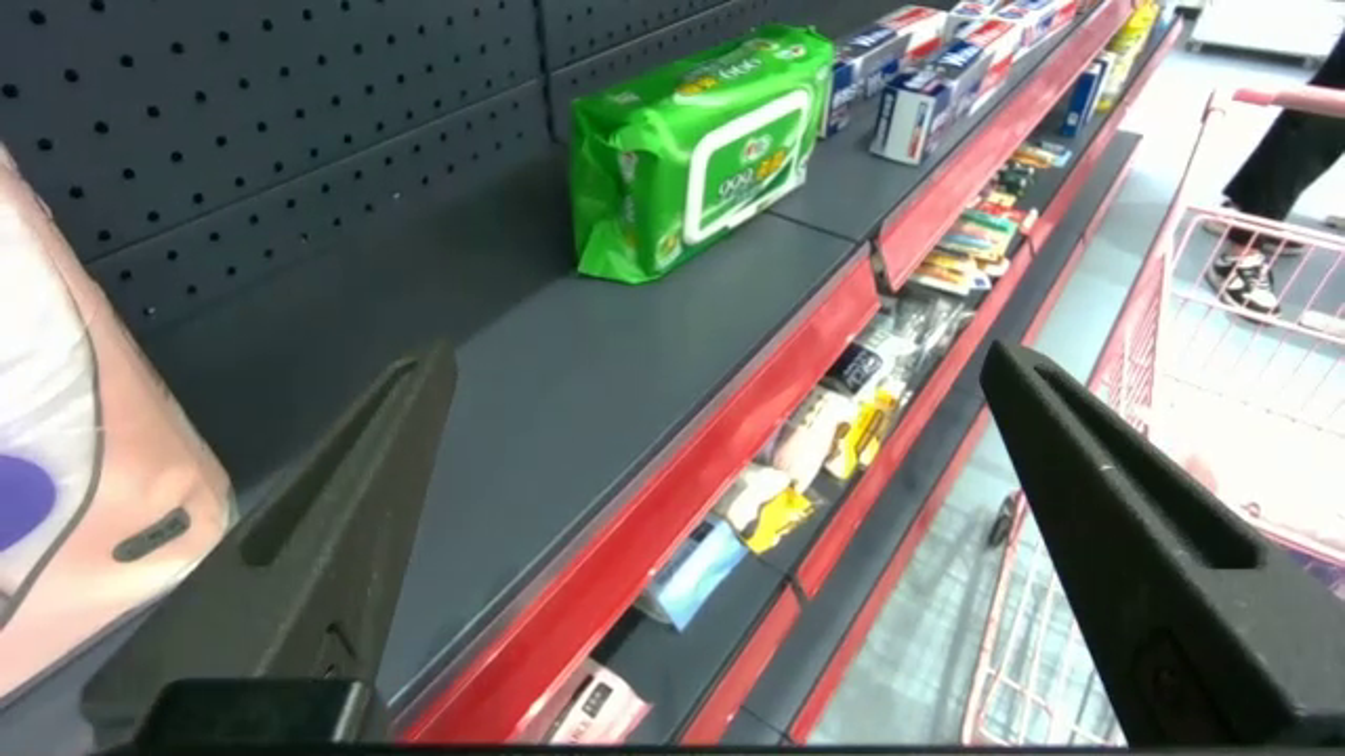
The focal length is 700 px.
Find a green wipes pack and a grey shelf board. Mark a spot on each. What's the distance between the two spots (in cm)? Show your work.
Green wipes pack: at (696, 148), depth: about 39.2 cm
Grey shelf board: at (610, 400), depth: about 36.5 cm
Gap across the image: about 15.0 cm
Depth gap = 39.2 - 36.5 = 2.7 cm
Straight-line distance = sqrt(gap across the image^2 + depth gap^2) = sqrt(15.0^2 + 2.7^2) = 15.2 cm
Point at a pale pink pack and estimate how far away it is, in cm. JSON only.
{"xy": [95, 473], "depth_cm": 24.6}
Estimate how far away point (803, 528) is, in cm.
80.1
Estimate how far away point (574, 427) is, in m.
0.352
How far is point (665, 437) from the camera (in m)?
0.346
